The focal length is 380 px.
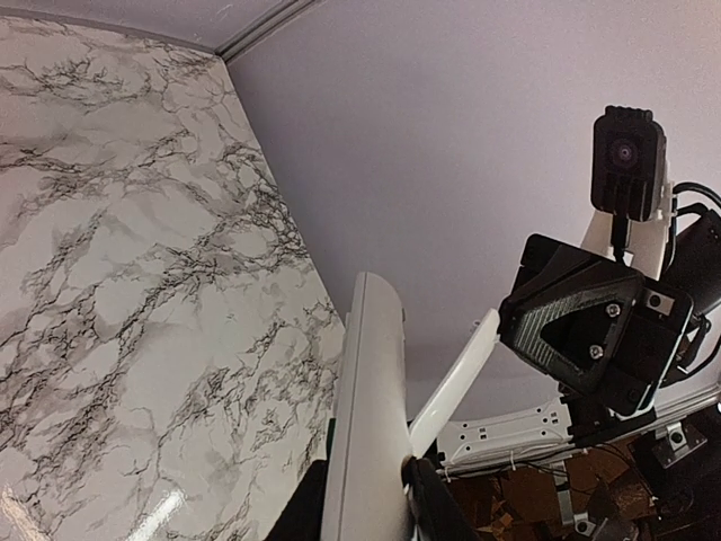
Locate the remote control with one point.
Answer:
(366,416)

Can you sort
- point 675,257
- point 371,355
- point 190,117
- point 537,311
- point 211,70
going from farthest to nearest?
1. point 211,70
2. point 190,117
3. point 675,257
4. point 537,311
5. point 371,355

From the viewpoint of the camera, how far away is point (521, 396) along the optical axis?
27.78 inches

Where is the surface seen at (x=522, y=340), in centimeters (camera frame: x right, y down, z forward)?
(5.8, 2.3, 13.3)

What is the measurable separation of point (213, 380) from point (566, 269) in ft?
1.219

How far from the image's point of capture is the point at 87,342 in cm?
27.0

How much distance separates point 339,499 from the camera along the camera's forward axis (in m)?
0.066

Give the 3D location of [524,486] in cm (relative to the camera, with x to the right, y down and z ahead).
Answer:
(100.1, 132.6, 204.1)

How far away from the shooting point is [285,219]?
647 millimetres

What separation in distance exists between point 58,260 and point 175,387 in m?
0.170

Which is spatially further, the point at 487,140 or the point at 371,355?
the point at 487,140

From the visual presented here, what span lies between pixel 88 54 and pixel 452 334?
73.6cm

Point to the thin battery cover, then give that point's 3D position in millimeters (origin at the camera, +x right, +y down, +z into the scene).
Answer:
(456, 378), at (30, 34, 123)

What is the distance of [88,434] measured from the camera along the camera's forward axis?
9.47 inches

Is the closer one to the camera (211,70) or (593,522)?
(211,70)

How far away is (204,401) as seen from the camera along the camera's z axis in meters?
0.369

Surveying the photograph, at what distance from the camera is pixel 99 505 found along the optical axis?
0.221 metres

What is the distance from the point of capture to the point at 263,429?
0.429 m
